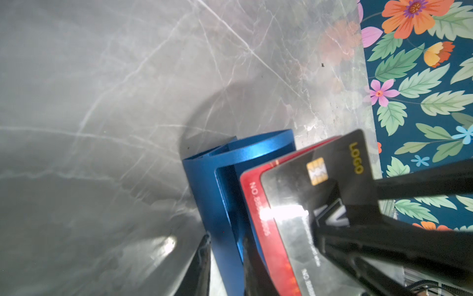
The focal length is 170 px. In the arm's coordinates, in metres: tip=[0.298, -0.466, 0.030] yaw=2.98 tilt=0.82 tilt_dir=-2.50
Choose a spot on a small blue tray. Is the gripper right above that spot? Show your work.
Small blue tray: pixel (209, 179)
Going straight down, the gripper lands at: (231, 241)
Gap right in the picture ≈ -0.020 m
Gap up in the picture ≈ 0.035 m
Picture right, in the arm's axes = (cos(yaw), sin(yaw)) = (cos(2.98), sin(2.98)) = (-0.987, 0.161)
Picture up, in the arm's axes = (-sin(yaw), cos(yaw)) = (-0.161, -0.987)
Move = gap right · picture right + gap up · picture up = -0.020 · (-0.987, 0.161) + 0.035 · (-0.161, -0.987) = (0.014, -0.038) m
Target = tip + move = (0.298, -0.466) + (0.014, -0.038) = (0.312, -0.504) m
Distance to move = √(0.014² + (-0.038)²) = 0.040 m
Lined up (within 0.02 m)? 0.040 ≥ 0.02, so no
